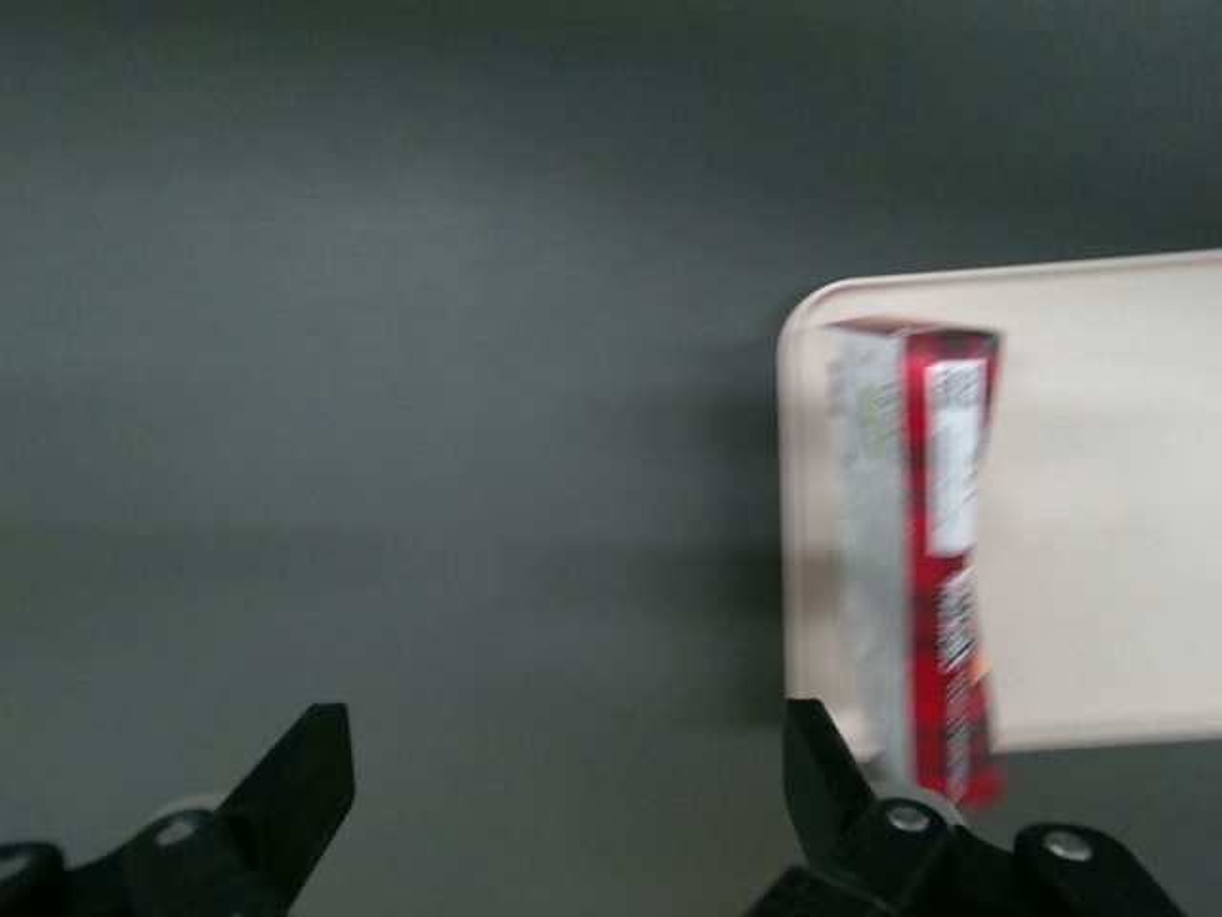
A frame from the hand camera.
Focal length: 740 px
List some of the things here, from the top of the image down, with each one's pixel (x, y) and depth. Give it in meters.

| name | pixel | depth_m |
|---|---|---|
| red plaid box | [911, 402] | 0.283 |
| white plastic tray | [1098, 556] | 0.399 |

